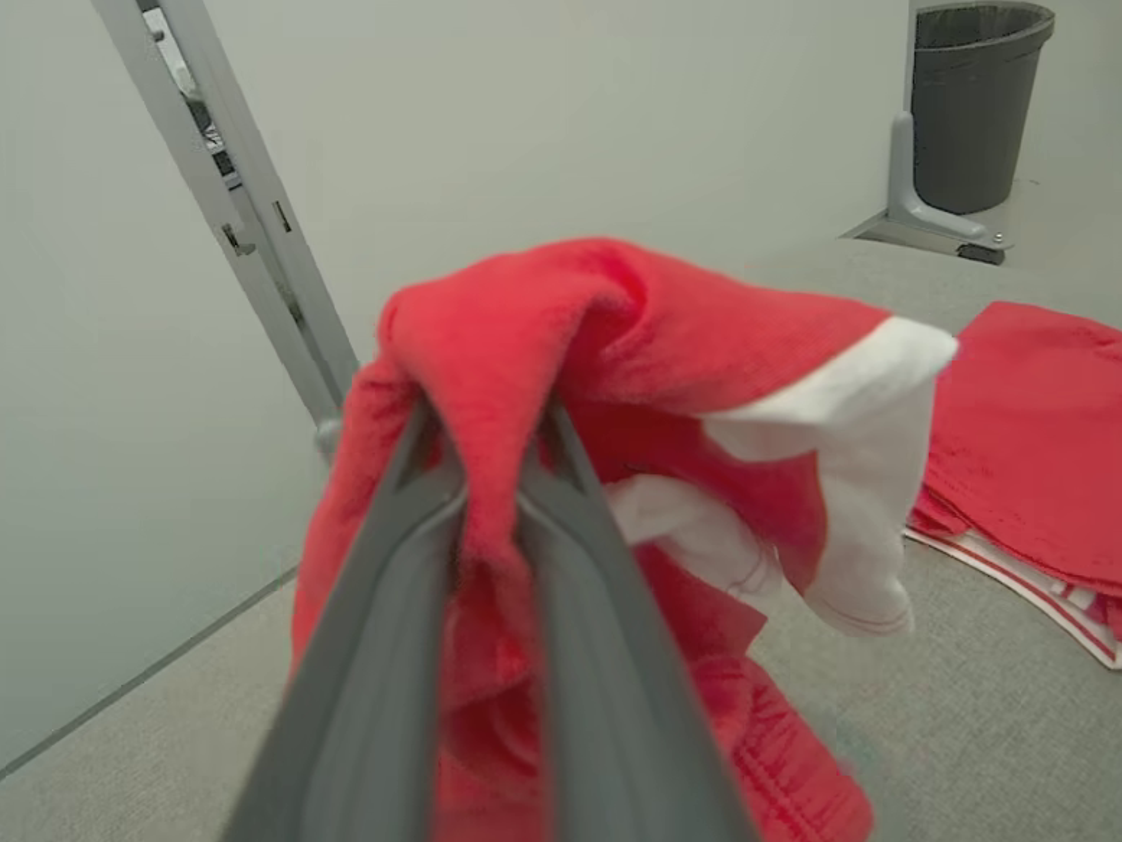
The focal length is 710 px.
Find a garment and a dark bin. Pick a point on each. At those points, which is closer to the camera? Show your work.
Garment: at (1092, 417), depth ~ 37.8 cm
Dark bin: at (964, 117), depth ~ 114.9 cm
Compare the depths: 37.8 < 114.9
Closer: garment
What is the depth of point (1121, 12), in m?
1.725
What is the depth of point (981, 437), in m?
0.381
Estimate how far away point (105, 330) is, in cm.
67.0
